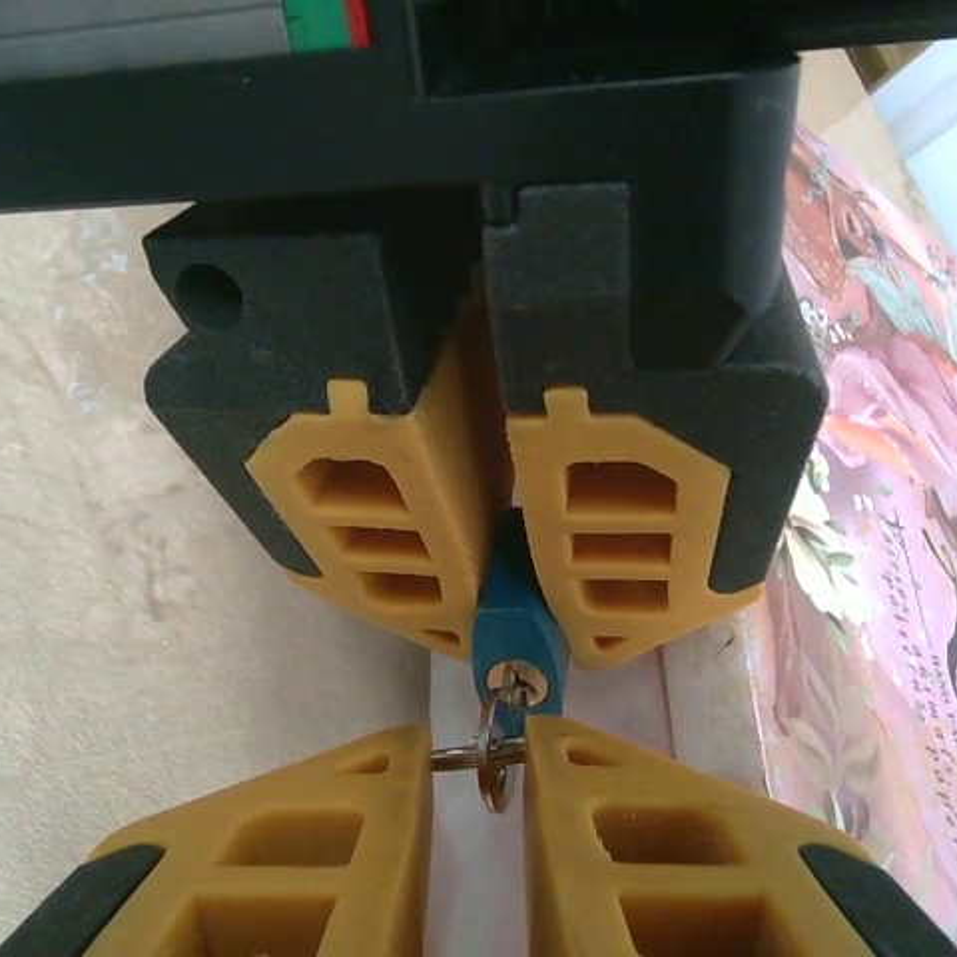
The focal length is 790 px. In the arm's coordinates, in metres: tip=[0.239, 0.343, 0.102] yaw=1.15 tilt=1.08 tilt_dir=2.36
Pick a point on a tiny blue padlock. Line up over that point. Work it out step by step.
Tiny blue padlock: at (509, 609)
Where the gripper would land: (467, 759)
Error right in the image ≈ -0.002 m
Error up in the image ≈ 0.016 m
Image right, in the arm's axes = (cos(yaw), sin(yaw)) = (cos(1.15), sin(1.15)) = (0.408, 0.913)
Image up, in the arm's axes = (-sin(yaw), cos(yaw)) = (-0.913, 0.408)
Move = error right × image right + error up × image up = -0.002 × (0.408, 0.913) + 0.016 × (-0.913, 0.408) = (-0.015, 0.005) m
Target = tip + move = (0.239, 0.343) + (-0.015, 0.005) = (0.224, 0.348) m
Length of the move = √((-0.015)² + 0.005²) = 0.016 m
Already lined up (within 0.02 m)? 0.016 < 0.02, so yes
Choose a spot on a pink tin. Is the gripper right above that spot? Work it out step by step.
Pink tin: at (916, 501)
Where the gripper would land: (467, 759)
Error right in the image ≈ 0.110 m
Error up in the image ≈ 0.061 m
Image right, in the arm's axes = (cos(yaw), sin(yaw)) = (cos(1.15), sin(1.15)) = (0.408, 0.913)
Image up, in the arm's axes = (-sin(yaw), cos(yaw)) = (-0.913, 0.408)
Move = error right × image right + error up × image up = 0.110 × (0.408, 0.913) + 0.061 × (-0.913, 0.408) = (-0.011, 0.125) m
Target = tip + move = (0.239, 0.343) + (-0.011, 0.125) = (0.228, 0.468) m
Length of the move = √((-0.011)² + 0.125²) = 0.125 m
Lined up (within 0.02 m)? 0.125 ≥ 0.02, so no
